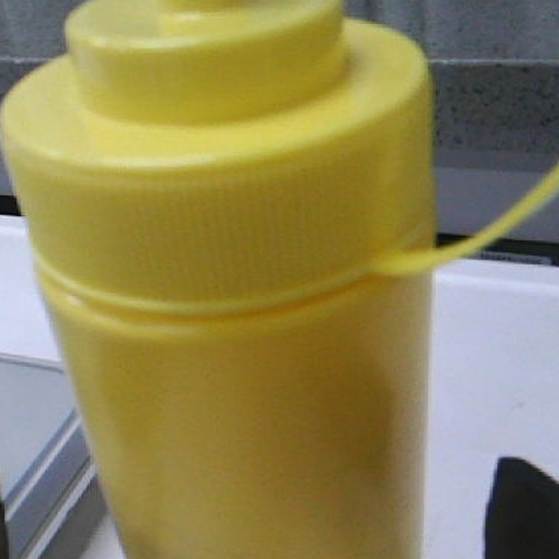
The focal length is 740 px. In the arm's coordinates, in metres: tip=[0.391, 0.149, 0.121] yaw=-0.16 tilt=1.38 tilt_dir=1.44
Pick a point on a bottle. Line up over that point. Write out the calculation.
Bottle: at (236, 349)
Spot straight below the gripper: (263, 518)
Offset right in the picture ≈ 0.001 m
Offset up in the picture ≈ -0.002 m
Picture right, in the arm's axes = (cos(yaw), sin(yaw)) = (cos(-0.16), sin(-0.16)) = (0.987, -0.159)
Picture up, in the arm's axes = (-sin(yaw), cos(yaw)) = (0.159, 0.987)
Move = offset right × picture right + offset up × picture up = 0.001 × (0.987, -0.159) + (-0.002) × (0.159, 0.987) = (0.001, -0.002) m
New position = tip + move = (0.391, 0.149) + (0.001, -0.002) = (0.392, 0.147) m
Length of the move = √(0.001² + (-0.002)²) = 0.002 m
Lined up already (within 0.02 m)? 0.002 < 0.02, so yes
